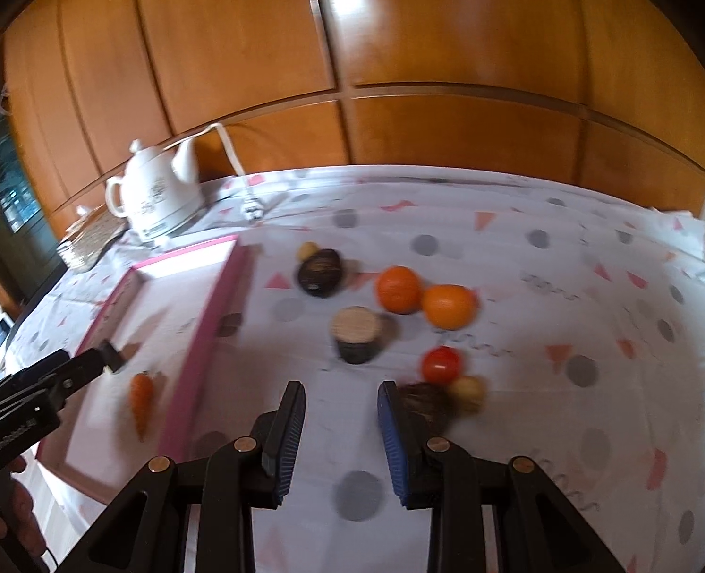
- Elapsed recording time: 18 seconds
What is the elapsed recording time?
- 18 seconds
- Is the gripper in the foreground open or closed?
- Open
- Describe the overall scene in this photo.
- A black two-fingered gripper reaches over a table with a white cloth patterned with grey dots and reddish triangles. Several small round items in orange, red, dark and tan colours sit on the cloth, and a white tray with pink sides on the left holds an orange carrot-shaped item. A white kettle stands further back, in front of curved wooden panels.
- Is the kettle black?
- No, it's white.
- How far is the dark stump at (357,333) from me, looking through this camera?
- 20.1 cm
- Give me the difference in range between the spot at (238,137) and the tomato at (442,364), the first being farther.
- 29.4 cm
